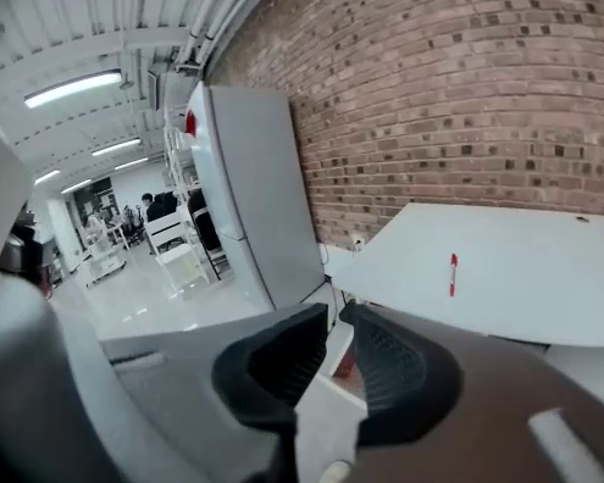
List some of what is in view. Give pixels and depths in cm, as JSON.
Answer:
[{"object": "red pen", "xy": [454, 270], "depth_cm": 33.9}]

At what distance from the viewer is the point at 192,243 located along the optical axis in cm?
196.8

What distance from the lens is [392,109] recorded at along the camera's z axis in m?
0.646

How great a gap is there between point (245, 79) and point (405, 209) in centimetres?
187.8

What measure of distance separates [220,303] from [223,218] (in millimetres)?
1014

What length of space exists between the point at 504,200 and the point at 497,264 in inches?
17.23

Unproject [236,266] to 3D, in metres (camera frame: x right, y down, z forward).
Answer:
(-0.496, 0.192, 1.395)

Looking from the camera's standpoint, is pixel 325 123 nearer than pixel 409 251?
No

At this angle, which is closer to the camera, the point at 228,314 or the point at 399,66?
the point at 399,66

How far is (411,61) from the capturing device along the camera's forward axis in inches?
18.32

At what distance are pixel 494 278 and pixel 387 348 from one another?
413 mm

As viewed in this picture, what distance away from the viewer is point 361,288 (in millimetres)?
395

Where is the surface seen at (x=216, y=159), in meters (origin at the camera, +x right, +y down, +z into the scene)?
(-0.456, -0.409, 0.874)

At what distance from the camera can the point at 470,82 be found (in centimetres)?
34.9

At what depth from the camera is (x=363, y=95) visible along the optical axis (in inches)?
28.16

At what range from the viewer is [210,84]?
205.5 cm

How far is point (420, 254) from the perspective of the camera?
431 millimetres

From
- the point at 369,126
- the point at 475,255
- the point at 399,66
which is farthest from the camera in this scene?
the point at 369,126
